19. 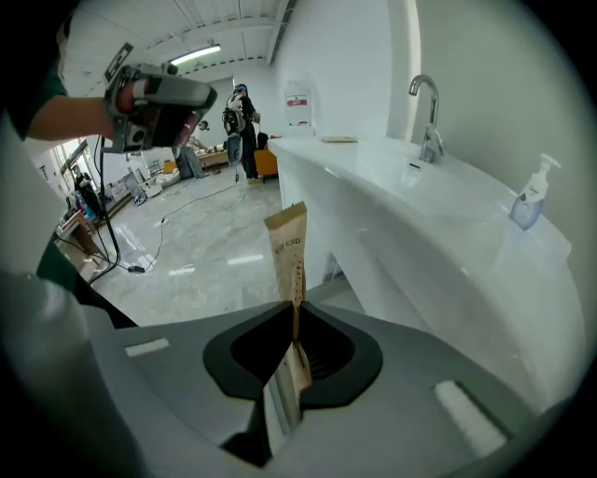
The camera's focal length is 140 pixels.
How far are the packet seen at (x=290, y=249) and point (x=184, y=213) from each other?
2.35 m
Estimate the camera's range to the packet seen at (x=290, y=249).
0.12 m
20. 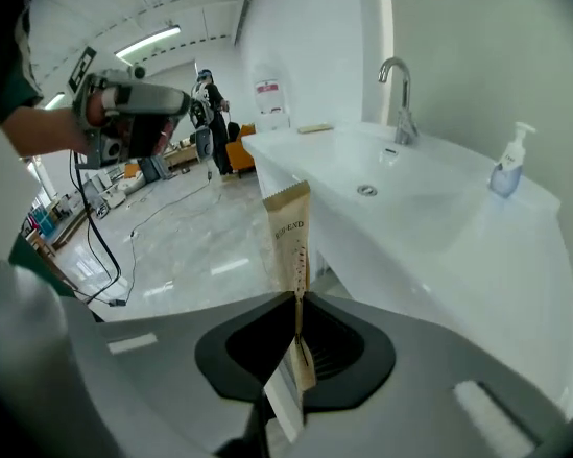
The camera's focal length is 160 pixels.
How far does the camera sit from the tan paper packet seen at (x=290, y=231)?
0.12 m
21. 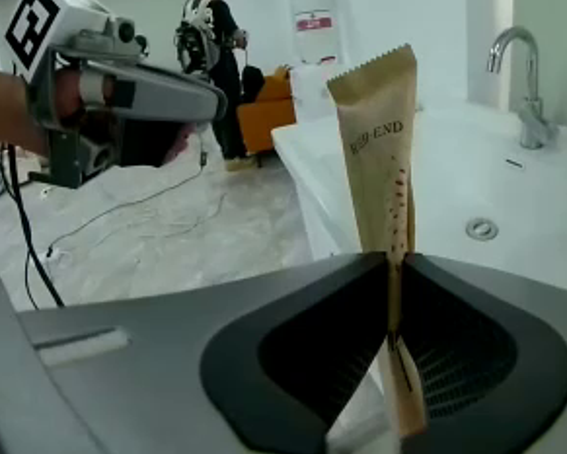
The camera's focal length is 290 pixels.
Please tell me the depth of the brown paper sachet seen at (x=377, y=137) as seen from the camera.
0.11 m
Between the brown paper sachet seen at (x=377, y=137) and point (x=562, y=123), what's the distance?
0.76 m
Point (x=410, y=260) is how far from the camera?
0.10 m
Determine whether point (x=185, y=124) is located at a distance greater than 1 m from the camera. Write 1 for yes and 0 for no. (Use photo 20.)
1
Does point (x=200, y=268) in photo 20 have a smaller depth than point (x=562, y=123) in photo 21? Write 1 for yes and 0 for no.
0
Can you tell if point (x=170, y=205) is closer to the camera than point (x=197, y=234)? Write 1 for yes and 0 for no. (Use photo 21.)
0
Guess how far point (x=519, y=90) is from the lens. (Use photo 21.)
0.57 m
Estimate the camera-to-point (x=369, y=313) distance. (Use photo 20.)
0.07 m
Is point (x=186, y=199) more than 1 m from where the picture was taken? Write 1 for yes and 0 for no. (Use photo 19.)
1
